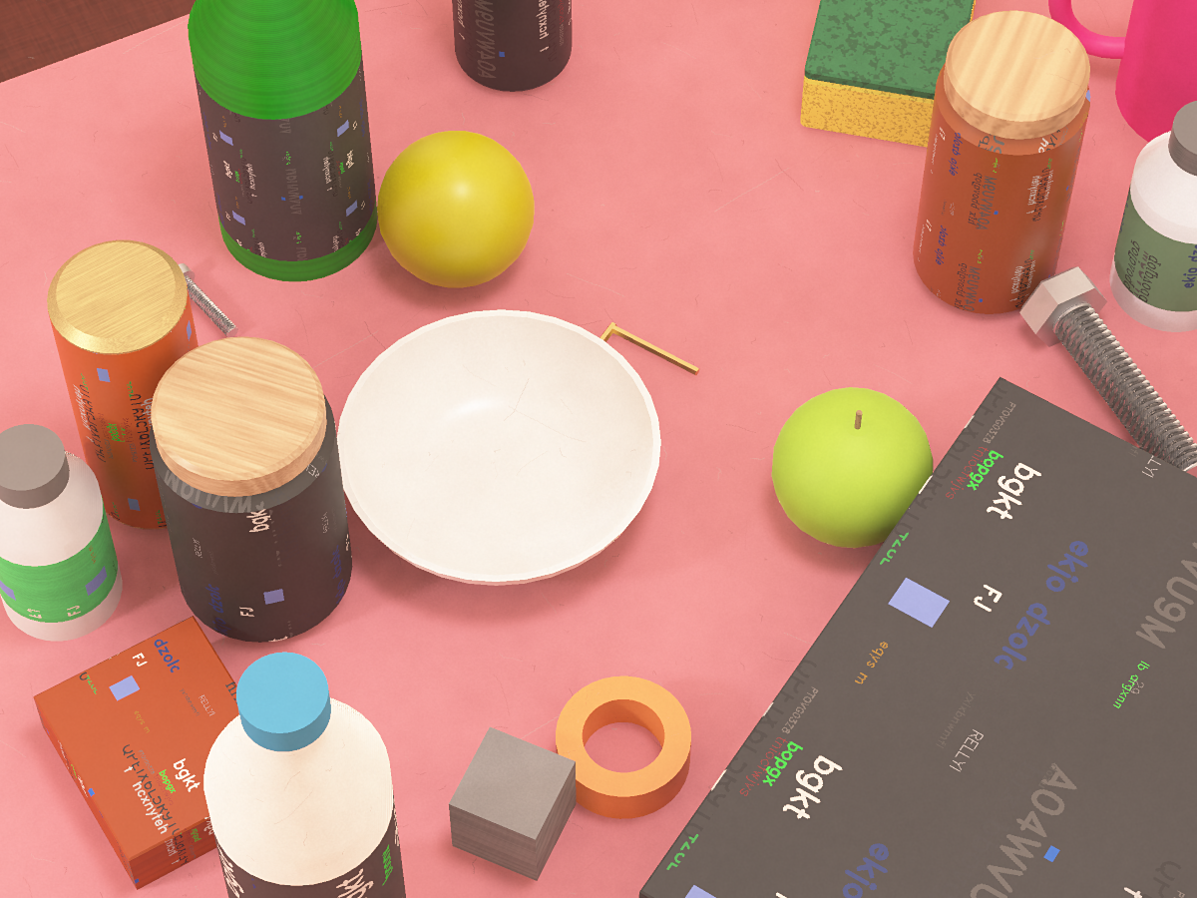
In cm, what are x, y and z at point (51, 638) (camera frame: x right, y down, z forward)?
(-21.9, 7.6, 124.9)

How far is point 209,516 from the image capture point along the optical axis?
1167 millimetres

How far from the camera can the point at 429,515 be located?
4.194 ft

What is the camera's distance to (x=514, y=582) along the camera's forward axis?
1231mm

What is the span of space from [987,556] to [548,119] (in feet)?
1.039

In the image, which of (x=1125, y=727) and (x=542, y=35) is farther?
(x=542, y=35)

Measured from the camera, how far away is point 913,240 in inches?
53.54

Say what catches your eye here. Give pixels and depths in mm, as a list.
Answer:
- bolt [1107,364]: 1297 mm
- box [146,744]: 1195 mm

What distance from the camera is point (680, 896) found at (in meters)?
1.133

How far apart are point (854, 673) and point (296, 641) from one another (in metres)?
0.228

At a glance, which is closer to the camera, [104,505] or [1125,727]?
[1125,727]

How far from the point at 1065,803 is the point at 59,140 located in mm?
546

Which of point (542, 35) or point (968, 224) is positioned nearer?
point (968, 224)

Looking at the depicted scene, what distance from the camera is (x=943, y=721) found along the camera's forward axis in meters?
1.172

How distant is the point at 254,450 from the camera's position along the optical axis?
1.153 metres

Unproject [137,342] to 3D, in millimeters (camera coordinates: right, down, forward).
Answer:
(-173, -40, 1170)

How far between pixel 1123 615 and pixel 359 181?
0.370 m

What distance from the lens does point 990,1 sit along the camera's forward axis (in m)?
1.435
